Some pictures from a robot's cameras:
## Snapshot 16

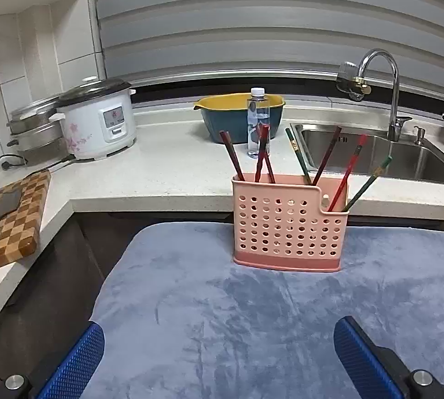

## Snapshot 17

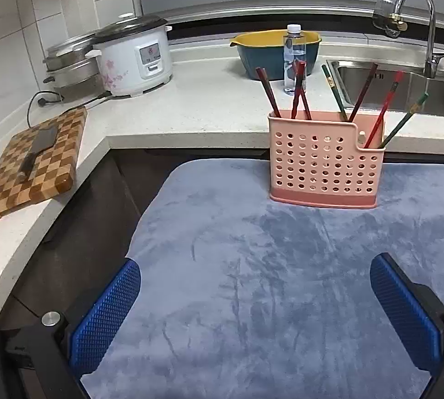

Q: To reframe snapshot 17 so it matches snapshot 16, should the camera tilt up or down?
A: up
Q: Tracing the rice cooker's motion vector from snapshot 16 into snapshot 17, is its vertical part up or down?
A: up
